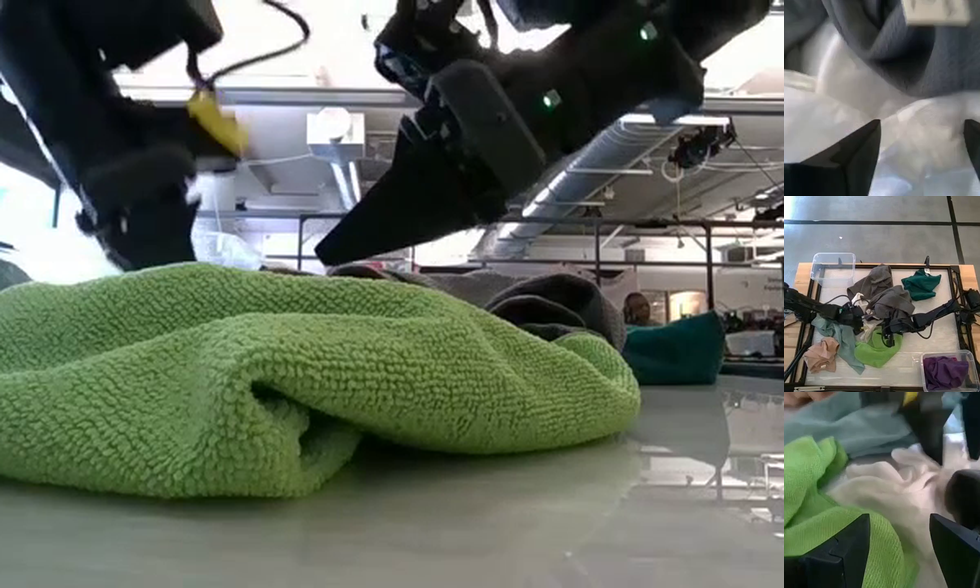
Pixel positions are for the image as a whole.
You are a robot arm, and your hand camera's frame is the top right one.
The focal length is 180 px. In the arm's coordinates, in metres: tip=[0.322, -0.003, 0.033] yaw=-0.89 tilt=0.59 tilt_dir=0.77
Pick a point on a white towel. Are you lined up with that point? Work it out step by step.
White towel: pixel (796, 107)
Going straight down, the gripper lands at: (924, 128)
Gap right in the image ≈ -0.082 m
Gap up in the image ≈ 0.013 m
Image right, in the arm's axes = (cos(yaw), sin(yaw)) = (cos(-0.89), sin(-0.89)) = (0.629, -0.777)
Image up, in the arm's axes = (-sin(yaw), cos(yaw)) = (0.777, 0.629)
Move = gap right · image right + gap up · image up = -0.082 · (0.629, -0.777) + 0.013 · (0.777, 0.629) = (-0.041, 0.072) m
New position = tip + move = (0.322, -0.003) + (-0.041, 0.072) = (0.281, 0.069) m
Length of the move = √((-0.041)² + 0.072²) = 0.083 m
Lined up (within 0.02 m)? 0.083 ≥ 0.02, so no
